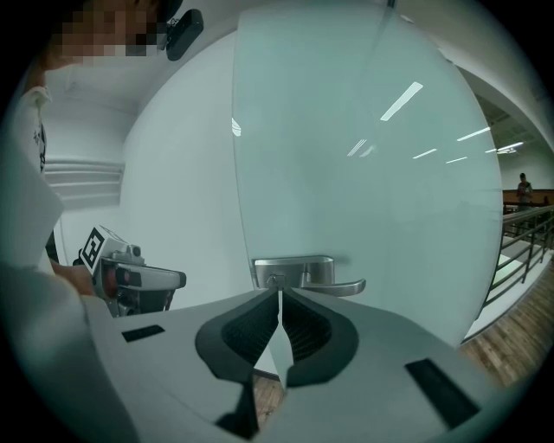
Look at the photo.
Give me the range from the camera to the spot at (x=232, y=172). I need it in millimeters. 295
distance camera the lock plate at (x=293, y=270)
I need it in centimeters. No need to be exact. 26
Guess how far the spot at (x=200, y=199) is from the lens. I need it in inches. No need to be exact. 12
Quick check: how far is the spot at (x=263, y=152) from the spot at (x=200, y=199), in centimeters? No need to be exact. 20
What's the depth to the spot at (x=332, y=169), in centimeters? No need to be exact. 24
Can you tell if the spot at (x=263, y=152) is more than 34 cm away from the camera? No
